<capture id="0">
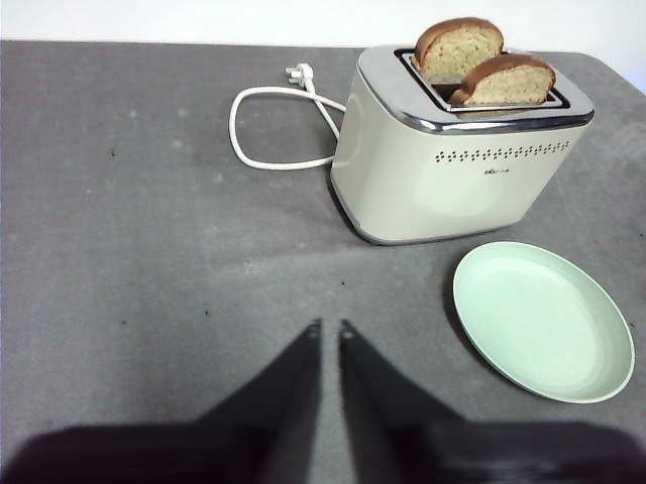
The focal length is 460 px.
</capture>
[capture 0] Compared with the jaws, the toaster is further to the right in the image.
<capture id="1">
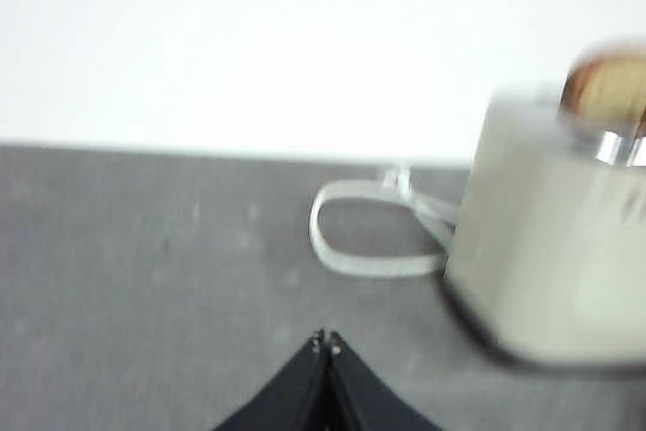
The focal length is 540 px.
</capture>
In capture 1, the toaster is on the right.
